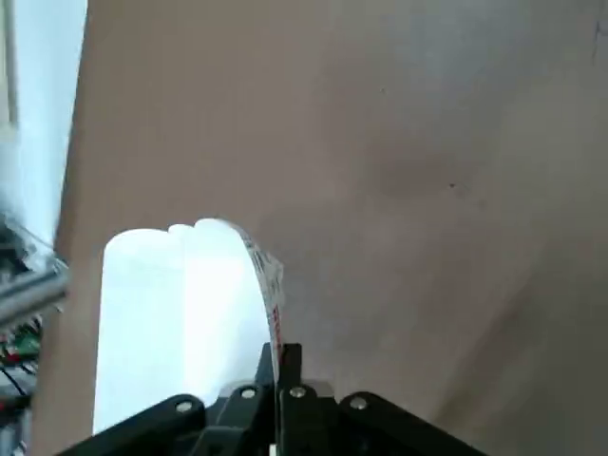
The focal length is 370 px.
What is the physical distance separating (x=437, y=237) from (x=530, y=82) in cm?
13.0

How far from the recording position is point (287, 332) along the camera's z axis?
1.255 feet

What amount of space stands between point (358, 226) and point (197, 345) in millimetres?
185

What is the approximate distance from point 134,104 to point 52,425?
54.3 cm

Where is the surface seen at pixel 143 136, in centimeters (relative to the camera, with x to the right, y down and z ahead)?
(-16.6, -9.6, 37.6)

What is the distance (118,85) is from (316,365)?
35.1 centimetres

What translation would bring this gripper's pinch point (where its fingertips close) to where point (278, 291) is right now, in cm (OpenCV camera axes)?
(-0.4, -2.7, 1.2)

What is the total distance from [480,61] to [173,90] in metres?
0.267

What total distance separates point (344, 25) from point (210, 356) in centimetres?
25.8

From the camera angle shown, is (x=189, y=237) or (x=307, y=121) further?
(x=307, y=121)

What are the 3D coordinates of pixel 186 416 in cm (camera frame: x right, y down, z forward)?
(-3.2, 5.1, 9.9)

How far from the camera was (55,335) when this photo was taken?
1.706 ft

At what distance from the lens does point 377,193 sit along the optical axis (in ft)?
1.026

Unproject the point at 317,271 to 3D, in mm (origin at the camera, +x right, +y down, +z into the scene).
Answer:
(12, 40, 351)

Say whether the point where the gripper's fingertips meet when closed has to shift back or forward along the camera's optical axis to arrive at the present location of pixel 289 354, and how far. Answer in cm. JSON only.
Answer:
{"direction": "back", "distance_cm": 1.8}

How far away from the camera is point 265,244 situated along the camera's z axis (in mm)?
362

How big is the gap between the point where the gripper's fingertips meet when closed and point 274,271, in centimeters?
3.9

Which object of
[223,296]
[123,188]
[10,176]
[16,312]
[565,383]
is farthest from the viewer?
[10,176]

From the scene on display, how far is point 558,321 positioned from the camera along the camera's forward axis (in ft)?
0.959

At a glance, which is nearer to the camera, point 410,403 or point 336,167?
point 336,167

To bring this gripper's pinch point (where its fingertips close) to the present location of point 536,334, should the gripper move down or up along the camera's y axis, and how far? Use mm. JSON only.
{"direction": "down", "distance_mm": 32}

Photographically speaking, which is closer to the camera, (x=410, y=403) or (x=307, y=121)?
(x=307, y=121)

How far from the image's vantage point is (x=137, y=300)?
188 mm

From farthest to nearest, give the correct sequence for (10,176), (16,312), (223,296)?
(10,176)
(16,312)
(223,296)

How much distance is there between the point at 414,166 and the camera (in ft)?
0.975

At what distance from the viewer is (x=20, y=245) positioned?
1.593ft

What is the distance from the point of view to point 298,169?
33.0 centimetres
